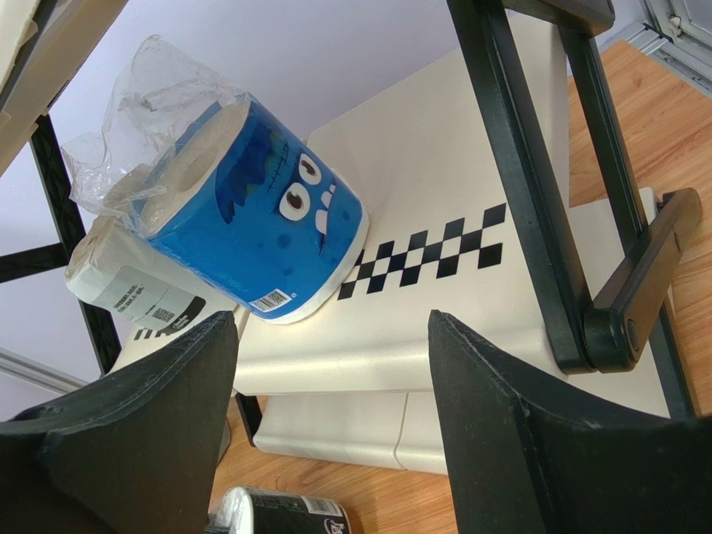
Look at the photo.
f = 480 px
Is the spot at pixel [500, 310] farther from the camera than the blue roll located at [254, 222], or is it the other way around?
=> The blue roll located at [254, 222] is further.
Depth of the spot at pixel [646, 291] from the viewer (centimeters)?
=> Depth: 21.2 centimeters.
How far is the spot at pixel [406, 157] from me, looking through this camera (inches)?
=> Roughly 12.8 inches from the viewpoint.
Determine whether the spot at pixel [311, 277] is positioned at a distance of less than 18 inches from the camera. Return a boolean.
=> true
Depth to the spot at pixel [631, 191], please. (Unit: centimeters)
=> Estimated at 29.6 centimeters.
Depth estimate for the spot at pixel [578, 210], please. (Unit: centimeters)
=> Somewhere near 46.1 centimeters.
